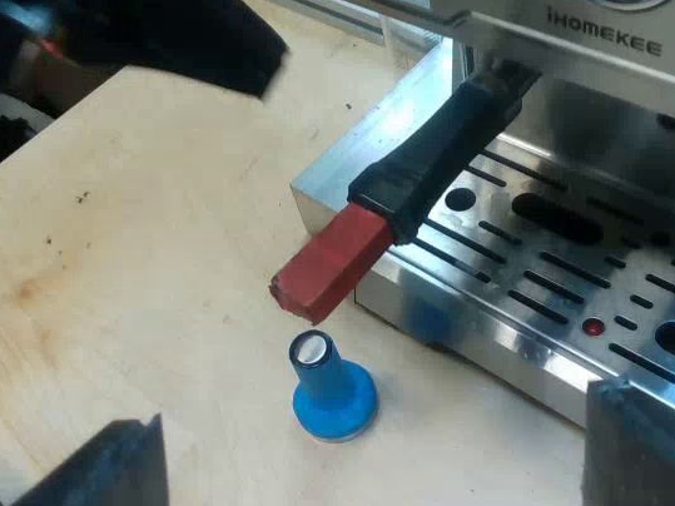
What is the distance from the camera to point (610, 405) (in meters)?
0.101

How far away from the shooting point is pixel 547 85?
43.4 centimetres

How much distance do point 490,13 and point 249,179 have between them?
0.356 metres

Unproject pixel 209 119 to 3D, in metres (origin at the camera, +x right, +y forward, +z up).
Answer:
(-0.108, 0.660, 0.113)

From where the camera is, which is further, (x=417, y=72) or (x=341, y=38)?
(x=341, y=38)

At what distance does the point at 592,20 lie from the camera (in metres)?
0.243

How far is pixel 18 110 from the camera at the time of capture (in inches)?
71.70

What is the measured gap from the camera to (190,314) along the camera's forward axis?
0.534 metres

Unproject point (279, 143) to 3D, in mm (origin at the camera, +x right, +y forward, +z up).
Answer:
(-46, 623, 88)

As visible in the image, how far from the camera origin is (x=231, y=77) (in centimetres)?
30.2

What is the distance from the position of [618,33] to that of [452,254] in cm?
21.7

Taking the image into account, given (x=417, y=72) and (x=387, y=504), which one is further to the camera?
(x=417, y=72)

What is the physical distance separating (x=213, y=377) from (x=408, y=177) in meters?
0.254

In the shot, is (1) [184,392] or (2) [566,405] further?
(1) [184,392]

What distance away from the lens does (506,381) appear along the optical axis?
449 mm

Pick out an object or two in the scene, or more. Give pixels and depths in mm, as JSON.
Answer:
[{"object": "brand IHOMEKEE", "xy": [604, 50], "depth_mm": 248}]

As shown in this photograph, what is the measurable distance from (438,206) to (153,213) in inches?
9.68

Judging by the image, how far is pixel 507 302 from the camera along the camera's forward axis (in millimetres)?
416
